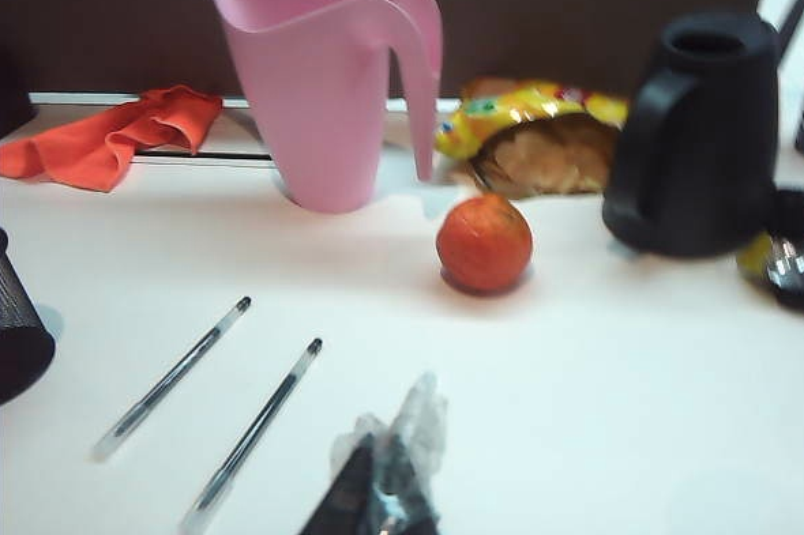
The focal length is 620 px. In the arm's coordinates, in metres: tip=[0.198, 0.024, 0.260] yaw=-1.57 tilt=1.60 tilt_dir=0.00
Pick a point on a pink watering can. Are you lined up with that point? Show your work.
Pink watering can: at (310, 45)
Where the gripper would land if lowered vertically: below the image
Gap right in the image ≈ -0.103 m
Gap up in the image ≈ 0.404 m
Image right, in the arm's axes = (cos(yaw), sin(yaw)) = (cos(-1.57), sin(-1.57)) = (0.001, -1.000)
Image up, in the arm's axes = (-sin(yaw), cos(yaw)) = (1.000, 0.001)
Move = gap right × image right + gap up × image up = -0.103 × (0.001, -1.000) + 0.404 × (1.000, 0.001) = (0.404, 0.103) m
Target = tip + move = (0.198, 0.024) + (0.404, 0.103) = (0.602, 0.127) m
Length of the move = √(0.404² + 0.103²) = 0.417 m
Lined up (within 0.02 m)? 0.417 ≥ 0.02, so no
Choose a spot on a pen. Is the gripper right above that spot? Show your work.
Pen: at (139, 411)
Where the gripper would land if lowered vertically: below the image
Gap right in the image ≈ -0.209 m
Gap up in the image ≈ 0.216 m
Image right, in the arm's axes = (cos(yaw), sin(yaw)) = (cos(-1.57), sin(-1.57)) = (0.001, -1.000)
Image up, in the arm's axes = (-sin(yaw), cos(yaw)) = (1.000, 0.001)
Move = gap right × image right + gap up × image up = -0.209 × (0.001, -1.000) + 0.216 × (1.000, 0.001) = (0.216, 0.209) m
Target = tip + move = (0.198, 0.024) + (0.216, 0.209) = (0.414, 0.233) m
Length of the move = √(0.216² + 0.209²) = 0.301 m
Lined up (within 0.02 m)? 0.301 ≥ 0.02, so no
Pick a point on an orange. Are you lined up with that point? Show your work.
Orange: at (484, 236)
Where the gripper would land if lowered vertically: below the image
Gap right in the image ≈ 0.021 m
Gap up in the image ≈ 0.316 m
Image right, in the arm's axes = (cos(yaw), sin(yaw)) = (cos(-1.57), sin(-1.57)) = (0.001, -1.000)
Image up, in the arm's axes = (-sin(yaw), cos(yaw)) = (1.000, 0.001)
Move = gap right × image right + gap up × image up = 0.021 × (0.001, -1.000) + 0.316 × (1.000, 0.001) = (0.316, -0.021) m
Target = tip + move = (0.198, 0.024) + (0.316, -0.021) = (0.514, 0.003) m
Length of the move = √(0.316² + (-0.021)²) = 0.317 m
Lined up (within 0.02 m)? 0.317 ≥ 0.02, so no
